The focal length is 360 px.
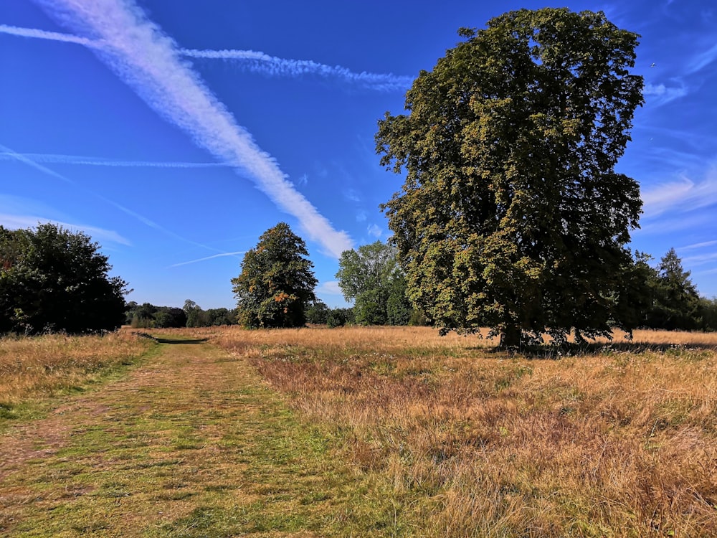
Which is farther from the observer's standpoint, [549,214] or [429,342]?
[429,342]

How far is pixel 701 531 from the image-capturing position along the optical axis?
290 centimetres

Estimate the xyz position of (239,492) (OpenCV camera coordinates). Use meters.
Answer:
(-1.28, 2.41, 3.86)

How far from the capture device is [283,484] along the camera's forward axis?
411 cm

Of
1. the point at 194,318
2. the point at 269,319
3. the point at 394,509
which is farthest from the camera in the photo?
the point at 194,318

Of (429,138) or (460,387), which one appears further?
(429,138)

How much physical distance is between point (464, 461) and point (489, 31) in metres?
16.8

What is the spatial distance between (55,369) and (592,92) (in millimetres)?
23026

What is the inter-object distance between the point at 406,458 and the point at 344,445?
1037mm

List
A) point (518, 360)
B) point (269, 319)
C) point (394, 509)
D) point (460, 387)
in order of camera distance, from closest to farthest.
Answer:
point (394, 509) < point (460, 387) < point (518, 360) < point (269, 319)

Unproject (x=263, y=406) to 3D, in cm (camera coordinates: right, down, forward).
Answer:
(-215, 311, 809)

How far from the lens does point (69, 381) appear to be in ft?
32.7

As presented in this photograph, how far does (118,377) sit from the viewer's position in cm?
1180

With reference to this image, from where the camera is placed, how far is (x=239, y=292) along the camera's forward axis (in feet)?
153

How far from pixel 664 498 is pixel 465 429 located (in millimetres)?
2661

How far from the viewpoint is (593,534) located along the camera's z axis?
307 centimetres

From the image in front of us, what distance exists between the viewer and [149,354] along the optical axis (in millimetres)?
19781

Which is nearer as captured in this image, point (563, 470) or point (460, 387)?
point (563, 470)

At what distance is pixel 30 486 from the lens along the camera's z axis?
3.88 metres

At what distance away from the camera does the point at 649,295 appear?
15656 millimetres

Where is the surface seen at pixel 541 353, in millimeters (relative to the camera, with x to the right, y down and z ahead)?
(7859, 3614, 15344)

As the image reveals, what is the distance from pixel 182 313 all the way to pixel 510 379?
250ft

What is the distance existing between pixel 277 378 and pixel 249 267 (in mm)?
37612
